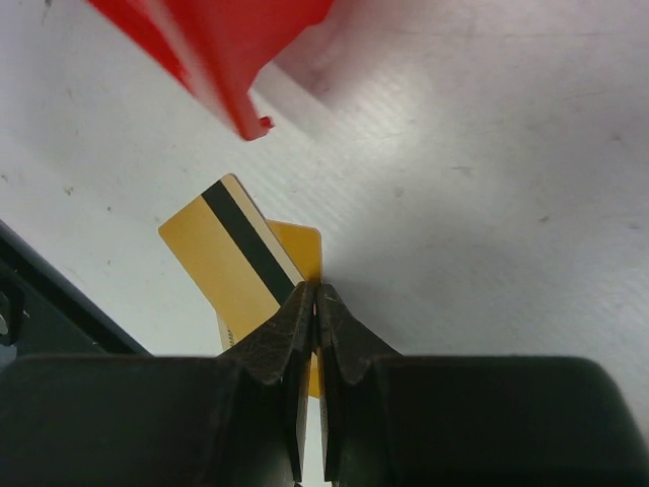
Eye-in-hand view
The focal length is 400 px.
What is the depth value of point [319, 276]?
A) 68 mm
B) 149 mm
B
Need depth of point [123, 73] from the camera.
A) 33 mm
B) 54 mm
C) 144 mm
D) 88 mm
C
Pick the farther one: point [205, 96] or point [394, 232].
A) point [394, 232]
B) point [205, 96]
A
between point [158, 203] and point [536, 87] which is further from camera
A) point [158, 203]
B) point [536, 87]
A
